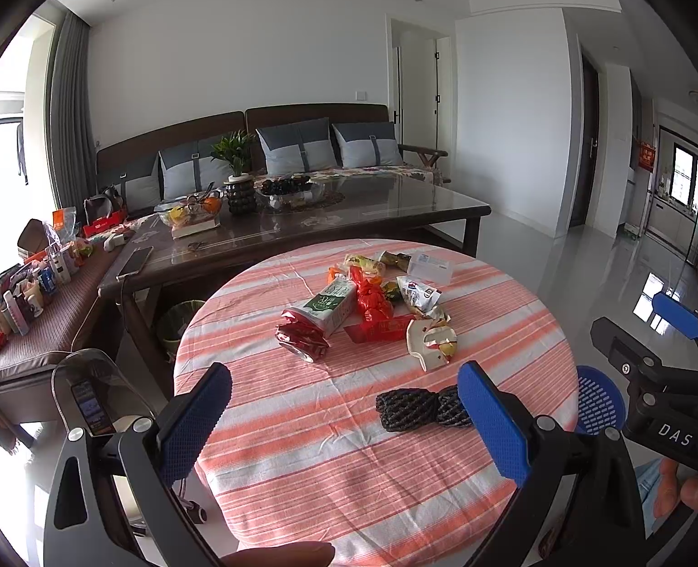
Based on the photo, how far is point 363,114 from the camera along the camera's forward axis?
2.18 meters

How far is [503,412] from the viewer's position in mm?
72

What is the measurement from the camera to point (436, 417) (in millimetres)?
263

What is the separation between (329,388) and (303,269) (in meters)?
0.32

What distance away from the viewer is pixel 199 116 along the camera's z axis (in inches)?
66.00

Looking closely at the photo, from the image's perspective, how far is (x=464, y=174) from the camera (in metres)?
2.85

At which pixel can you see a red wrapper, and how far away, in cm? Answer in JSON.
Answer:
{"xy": [373, 304], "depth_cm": 42.6}

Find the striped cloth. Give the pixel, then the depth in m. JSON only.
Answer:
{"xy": [300, 441], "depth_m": 0.264}

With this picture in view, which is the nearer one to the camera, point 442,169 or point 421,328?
point 421,328

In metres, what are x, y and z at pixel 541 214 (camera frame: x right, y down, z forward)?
(1.813, -0.655, 2.110)

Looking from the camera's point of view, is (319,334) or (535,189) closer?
(319,334)

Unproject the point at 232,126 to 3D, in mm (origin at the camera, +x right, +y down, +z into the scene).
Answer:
(-900, -1230, 1781)

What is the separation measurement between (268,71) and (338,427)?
8.131ft

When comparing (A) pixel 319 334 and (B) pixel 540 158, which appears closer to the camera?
(A) pixel 319 334

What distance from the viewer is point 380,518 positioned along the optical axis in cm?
18.5

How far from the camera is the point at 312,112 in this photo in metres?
2.00

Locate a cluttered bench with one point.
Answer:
[37, 313]

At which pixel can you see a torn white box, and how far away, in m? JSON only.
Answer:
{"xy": [432, 345], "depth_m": 0.378}

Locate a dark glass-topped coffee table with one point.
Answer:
(345, 209)

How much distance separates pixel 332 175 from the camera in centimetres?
184.8

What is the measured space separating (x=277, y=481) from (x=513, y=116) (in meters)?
3.05

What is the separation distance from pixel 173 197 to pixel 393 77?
7.382ft

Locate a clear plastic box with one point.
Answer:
(429, 268)
